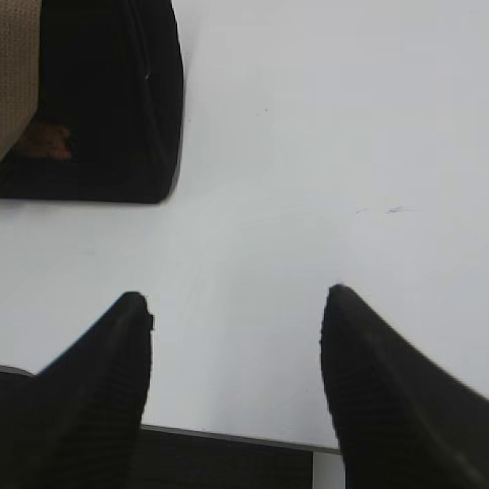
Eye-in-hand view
Would the tan handle remain out ahead of the end effector after it moves 14 in forward? Answer yes or no. -> no
How far are the fingers' ends from the black bag located at 100,140 in inches? Tell me briefly. -> 9.8 in away.
The tan handle: how far above or below the gripper axis, as the wrist camera sees it in inches? Answer in a sentence. -> Nudge it 2.5 in up.
